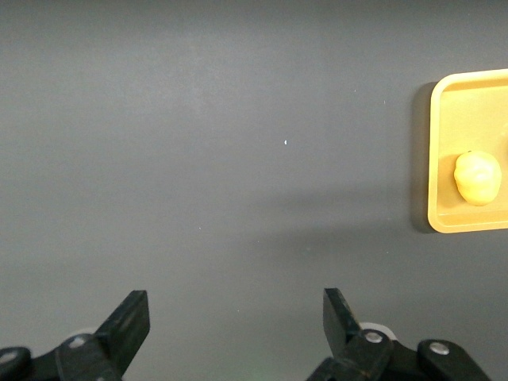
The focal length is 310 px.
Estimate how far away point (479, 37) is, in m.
0.494
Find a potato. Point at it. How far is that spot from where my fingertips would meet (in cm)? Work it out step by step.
Where the fingertips would meet: at (237, 310), depth ≈ 16.4 cm
Potato: at (476, 177), depth ≈ 48.7 cm
Ahead = object depth - fingertip depth = 48.7 - 16.4 = 32.3 cm
Right of the fingertips ≈ 36.2 cm
Down from the fingertips ≈ -8.9 cm
Straight-line distance = √(ahead² + right² + down²) = √(32.3² + 36.2² + (-8.9)²) = 49.3 cm
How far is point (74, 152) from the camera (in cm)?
54.3
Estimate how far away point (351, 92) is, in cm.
51.5
